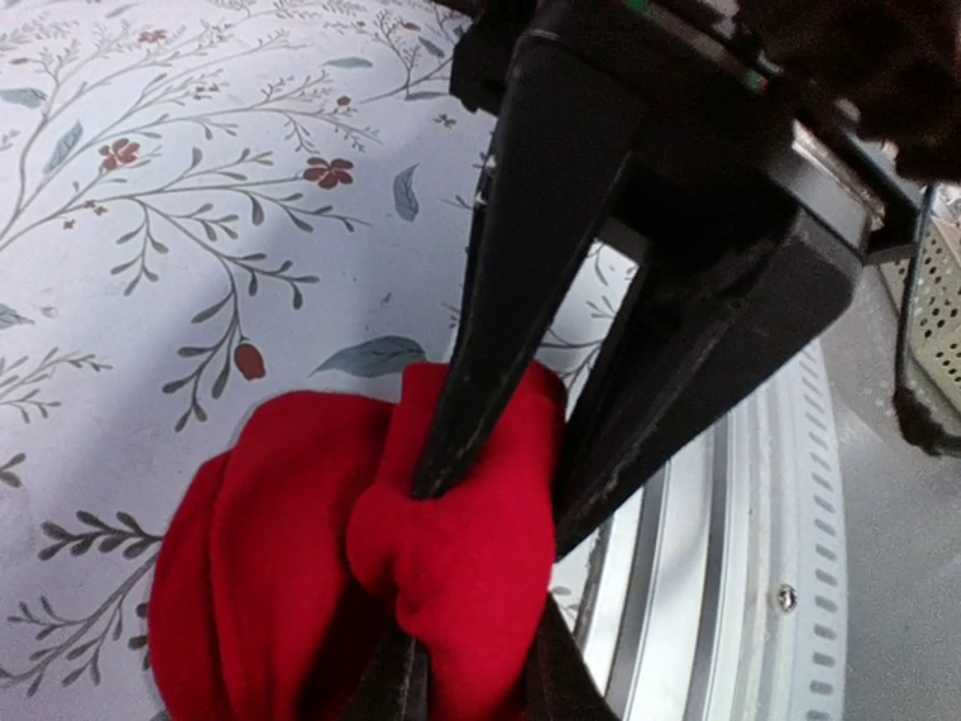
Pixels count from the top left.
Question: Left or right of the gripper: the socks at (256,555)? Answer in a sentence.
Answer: With the gripper as reference, the socks at (256,555) sits to the left.

